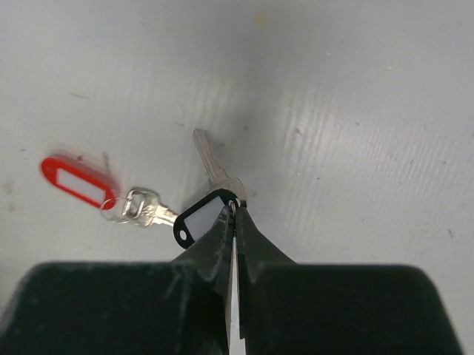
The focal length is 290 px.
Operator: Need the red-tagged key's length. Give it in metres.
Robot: It measures roughly 0.047 m.
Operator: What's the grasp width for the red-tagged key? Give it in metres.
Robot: 0.021 m, roughly.
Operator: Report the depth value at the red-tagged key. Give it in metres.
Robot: Around 0.173 m.
